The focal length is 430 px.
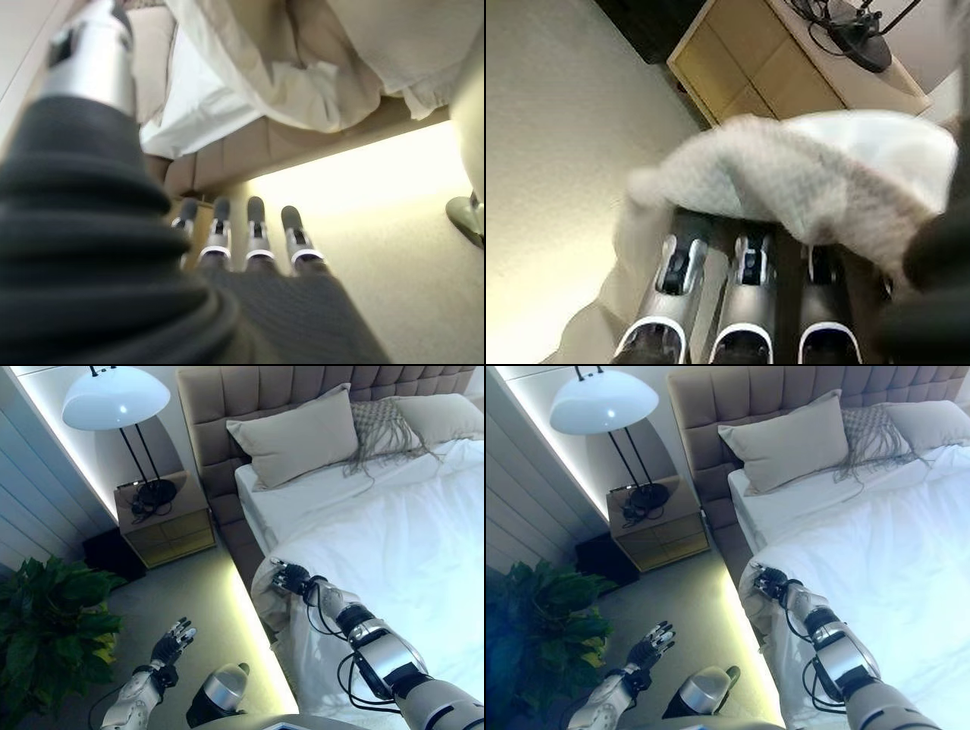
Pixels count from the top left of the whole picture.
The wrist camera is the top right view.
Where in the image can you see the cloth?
(791, 174)

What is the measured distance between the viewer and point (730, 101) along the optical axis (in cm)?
88.1

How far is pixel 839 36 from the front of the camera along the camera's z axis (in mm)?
810

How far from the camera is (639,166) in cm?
86.2

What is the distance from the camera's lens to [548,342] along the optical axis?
63.4cm
